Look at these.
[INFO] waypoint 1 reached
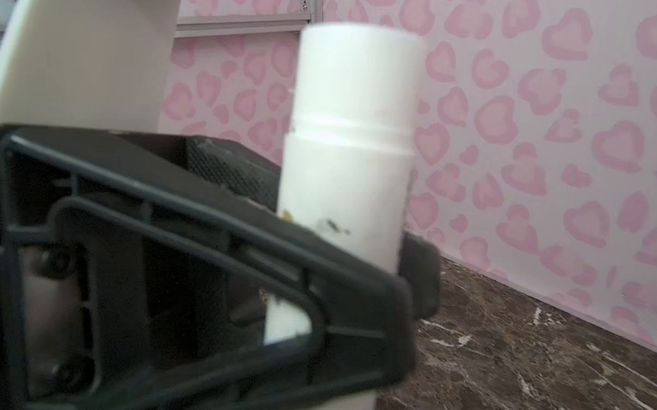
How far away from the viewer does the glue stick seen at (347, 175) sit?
6 cm
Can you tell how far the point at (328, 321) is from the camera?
6 cm
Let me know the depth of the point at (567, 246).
59 cm
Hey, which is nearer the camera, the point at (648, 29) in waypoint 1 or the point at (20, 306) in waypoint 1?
the point at (20, 306) in waypoint 1
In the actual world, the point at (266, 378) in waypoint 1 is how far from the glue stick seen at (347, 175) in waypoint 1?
4 cm
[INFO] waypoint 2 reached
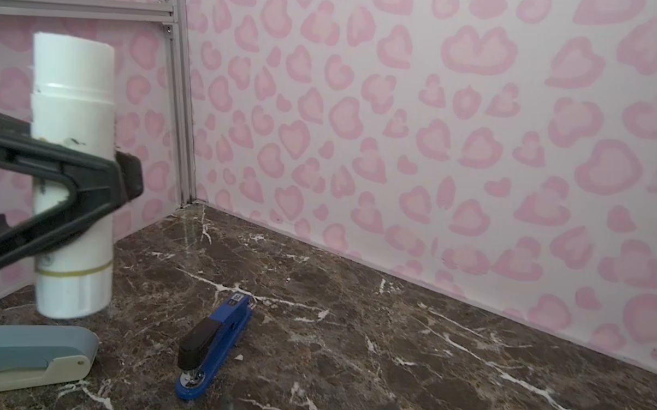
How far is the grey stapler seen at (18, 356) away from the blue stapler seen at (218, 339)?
22 cm
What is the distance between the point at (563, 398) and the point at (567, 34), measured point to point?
44 cm
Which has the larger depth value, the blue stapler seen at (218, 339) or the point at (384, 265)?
the point at (384, 265)
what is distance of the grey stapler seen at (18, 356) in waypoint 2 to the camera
40 cm
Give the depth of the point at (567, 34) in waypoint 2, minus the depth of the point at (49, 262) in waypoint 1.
43 cm
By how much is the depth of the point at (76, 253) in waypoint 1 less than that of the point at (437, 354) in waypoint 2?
45 cm
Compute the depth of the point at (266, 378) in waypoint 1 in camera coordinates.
7 cm
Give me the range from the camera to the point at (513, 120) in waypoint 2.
55 cm
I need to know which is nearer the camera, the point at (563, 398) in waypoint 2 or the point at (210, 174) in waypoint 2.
the point at (563, 398) in waypoint 2
